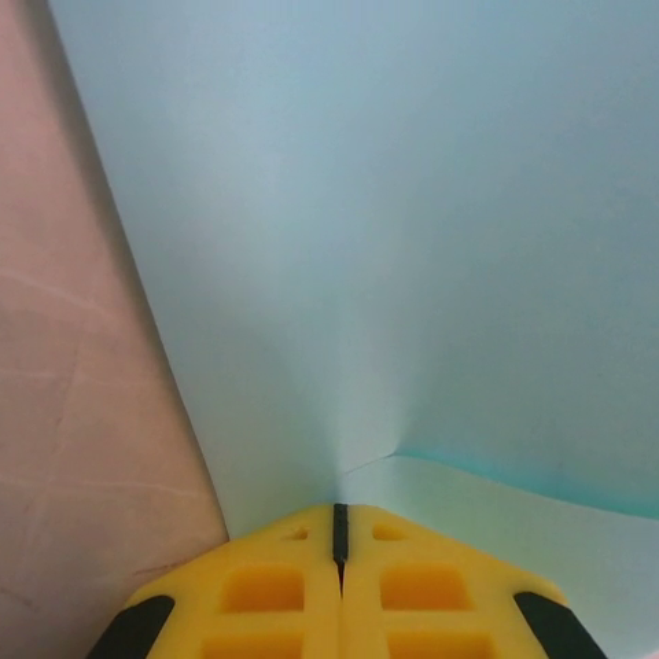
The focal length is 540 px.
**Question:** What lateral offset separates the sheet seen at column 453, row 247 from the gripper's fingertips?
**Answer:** Just about 0.017 metres to the right.

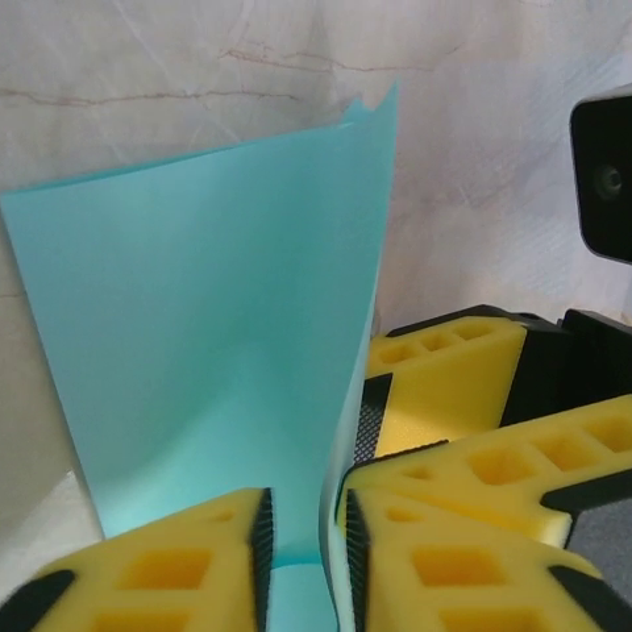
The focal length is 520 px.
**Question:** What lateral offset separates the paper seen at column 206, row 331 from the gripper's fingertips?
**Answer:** Just about 0.021 metres to the left.

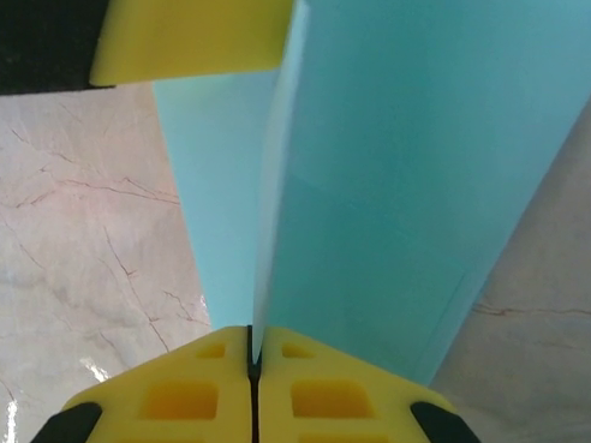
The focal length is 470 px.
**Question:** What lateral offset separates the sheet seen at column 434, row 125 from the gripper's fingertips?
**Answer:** Just about 0.034 metres to the right.

